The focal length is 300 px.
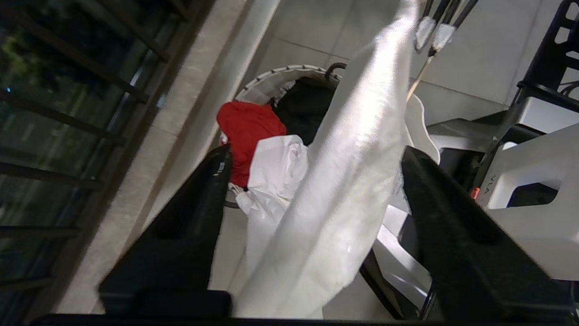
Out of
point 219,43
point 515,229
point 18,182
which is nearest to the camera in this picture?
point 515,229

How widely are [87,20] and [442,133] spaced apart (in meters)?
0.870

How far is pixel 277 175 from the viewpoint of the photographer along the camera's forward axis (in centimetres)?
66.4

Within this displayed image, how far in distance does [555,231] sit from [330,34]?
96.1 cm

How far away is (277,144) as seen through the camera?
684 mm

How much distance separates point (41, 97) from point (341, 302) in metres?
0.938

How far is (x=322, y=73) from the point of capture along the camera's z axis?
702 millimetres

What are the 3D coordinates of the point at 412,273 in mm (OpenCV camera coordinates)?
(271, 244, 647)

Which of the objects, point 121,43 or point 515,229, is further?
point 121,43

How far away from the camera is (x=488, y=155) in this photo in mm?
531

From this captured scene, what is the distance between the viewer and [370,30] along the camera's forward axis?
106.0cm

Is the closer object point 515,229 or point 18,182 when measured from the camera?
point 515,229

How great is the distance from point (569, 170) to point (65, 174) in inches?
37.48

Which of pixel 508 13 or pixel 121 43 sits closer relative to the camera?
pixel 121 43

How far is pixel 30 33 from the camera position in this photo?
0.574 m

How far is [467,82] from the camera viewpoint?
3.277ft

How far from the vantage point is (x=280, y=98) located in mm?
817

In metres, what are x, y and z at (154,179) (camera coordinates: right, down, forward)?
(-0.381, 0.048, 0.839)

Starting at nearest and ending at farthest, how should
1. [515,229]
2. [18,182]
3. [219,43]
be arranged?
[515,229]
[18,182]
[219,43]

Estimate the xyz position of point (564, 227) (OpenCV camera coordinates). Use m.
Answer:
(0.259, 0.061, 0.276)

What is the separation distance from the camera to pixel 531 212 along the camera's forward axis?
33.1 centimetres

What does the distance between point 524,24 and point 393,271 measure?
0.967m

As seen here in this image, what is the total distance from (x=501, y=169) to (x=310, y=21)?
0.873 meters
